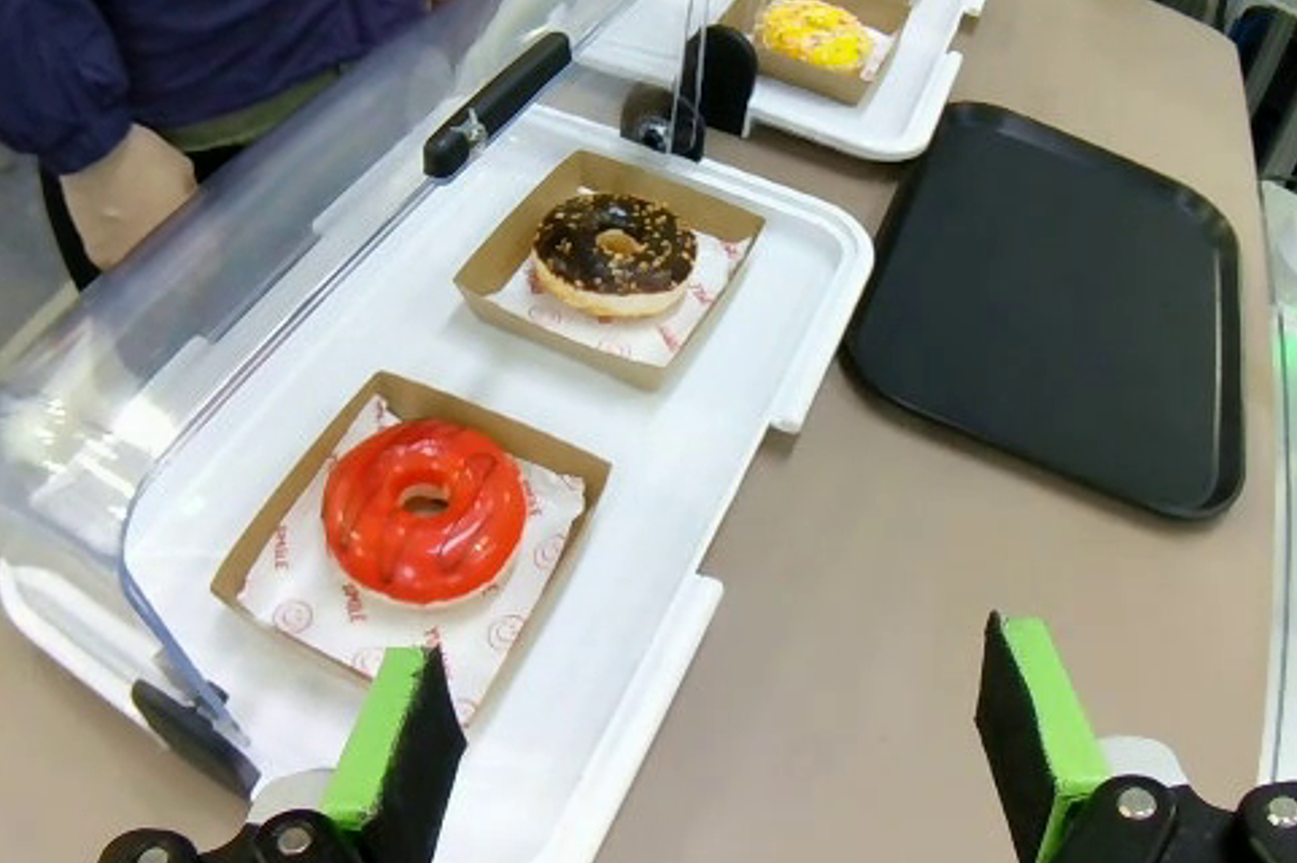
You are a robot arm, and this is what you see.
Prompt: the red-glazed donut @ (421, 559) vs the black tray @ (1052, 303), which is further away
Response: the black tray

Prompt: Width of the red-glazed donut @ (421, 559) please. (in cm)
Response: 8.9 centimetres

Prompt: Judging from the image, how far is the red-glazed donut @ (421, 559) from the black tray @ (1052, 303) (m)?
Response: 0.432 metres

